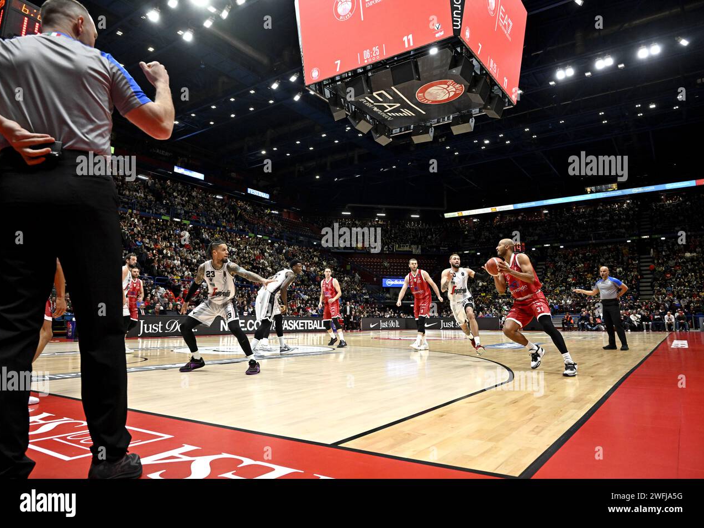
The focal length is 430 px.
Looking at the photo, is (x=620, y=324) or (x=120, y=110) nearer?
(x=120, y=110)

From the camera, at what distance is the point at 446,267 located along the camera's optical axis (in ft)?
120

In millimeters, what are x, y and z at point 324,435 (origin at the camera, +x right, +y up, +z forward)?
(-172, -1094, 2718)

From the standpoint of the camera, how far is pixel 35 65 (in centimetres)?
166

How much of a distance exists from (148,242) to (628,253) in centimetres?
3235

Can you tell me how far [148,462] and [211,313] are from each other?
4309mm

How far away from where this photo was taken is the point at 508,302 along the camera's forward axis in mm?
29754

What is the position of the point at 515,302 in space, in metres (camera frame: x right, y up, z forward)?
(2.41, -0.57, 6.28)

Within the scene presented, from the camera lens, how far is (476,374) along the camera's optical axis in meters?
5.69

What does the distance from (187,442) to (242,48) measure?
16.5 m

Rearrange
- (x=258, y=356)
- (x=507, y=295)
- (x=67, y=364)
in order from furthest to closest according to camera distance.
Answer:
1. (x=507, y=295)
2. (x=258, y=356)
3. (x=67, y=364)

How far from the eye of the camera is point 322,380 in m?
5.23

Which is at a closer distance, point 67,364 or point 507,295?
point 67,364

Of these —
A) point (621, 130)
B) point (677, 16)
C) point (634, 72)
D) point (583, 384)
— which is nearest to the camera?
point (583, 384)

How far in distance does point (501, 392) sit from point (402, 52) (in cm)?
624

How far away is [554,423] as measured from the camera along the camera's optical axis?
10.0ft

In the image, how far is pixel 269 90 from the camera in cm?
1849

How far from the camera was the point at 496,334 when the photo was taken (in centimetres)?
1835

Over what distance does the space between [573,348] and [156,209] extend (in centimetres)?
2086

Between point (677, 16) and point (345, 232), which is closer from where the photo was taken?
point (677, 16)

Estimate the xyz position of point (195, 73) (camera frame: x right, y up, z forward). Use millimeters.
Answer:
(-6901, 8371, 18754)

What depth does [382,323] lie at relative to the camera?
954 inches

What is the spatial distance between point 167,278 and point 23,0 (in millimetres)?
15363
